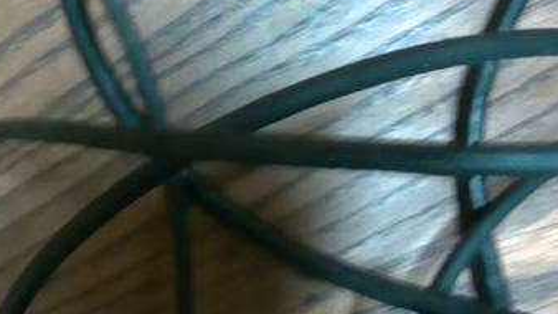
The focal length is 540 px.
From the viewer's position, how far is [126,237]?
0.114 m

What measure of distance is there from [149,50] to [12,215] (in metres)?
0.047

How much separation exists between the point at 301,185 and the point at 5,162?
0.065 metres

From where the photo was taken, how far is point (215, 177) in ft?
0.374

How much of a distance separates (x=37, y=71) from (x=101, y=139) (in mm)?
21

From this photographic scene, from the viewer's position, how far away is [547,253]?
118 mm

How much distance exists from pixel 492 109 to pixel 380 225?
33 millimetres

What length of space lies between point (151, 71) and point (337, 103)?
0.132 ft

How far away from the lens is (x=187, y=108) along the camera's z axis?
11.4 centimetres

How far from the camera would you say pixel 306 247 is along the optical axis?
0.114 metres

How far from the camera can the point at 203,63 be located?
0.374 ft

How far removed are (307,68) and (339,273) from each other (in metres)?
0.043

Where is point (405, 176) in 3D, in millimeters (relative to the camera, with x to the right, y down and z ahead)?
(26, 4, 116)

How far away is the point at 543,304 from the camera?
0.387 ft

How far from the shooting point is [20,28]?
0.112 meters

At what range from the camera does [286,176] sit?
0.115m

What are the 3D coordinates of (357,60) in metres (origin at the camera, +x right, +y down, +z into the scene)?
(0.016, -0.020, 0.115)

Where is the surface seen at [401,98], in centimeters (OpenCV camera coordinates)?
(2.5, -1.2, 11.5)
